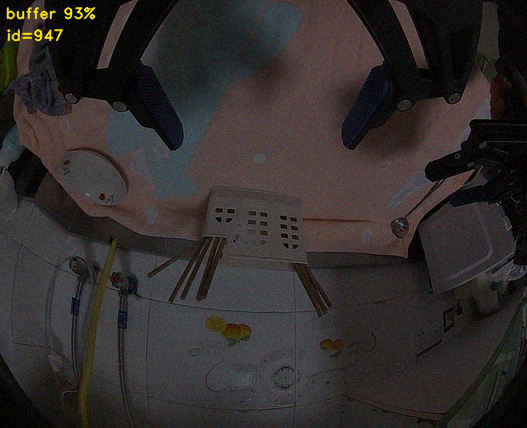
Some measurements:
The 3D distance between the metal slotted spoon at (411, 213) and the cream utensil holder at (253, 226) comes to 46.0 centimetres.
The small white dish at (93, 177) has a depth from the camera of 33.3 centimetres.
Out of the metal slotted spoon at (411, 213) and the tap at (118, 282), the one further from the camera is the metal slotted spoon.
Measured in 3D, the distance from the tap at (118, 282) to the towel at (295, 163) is 41.1 centimetres.
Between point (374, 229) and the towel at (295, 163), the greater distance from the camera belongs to point (374, 229).
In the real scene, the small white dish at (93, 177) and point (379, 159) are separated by 59.2 centimetres, point to point.
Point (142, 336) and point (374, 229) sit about 64.2 centimetres from each other.
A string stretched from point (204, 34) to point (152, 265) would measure 45.5 centimetres.
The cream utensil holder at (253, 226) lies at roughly 35.7 centimetres from the camera.
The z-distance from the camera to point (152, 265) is 40.6 centimetres.
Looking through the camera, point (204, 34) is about 15.9 centimetres away.
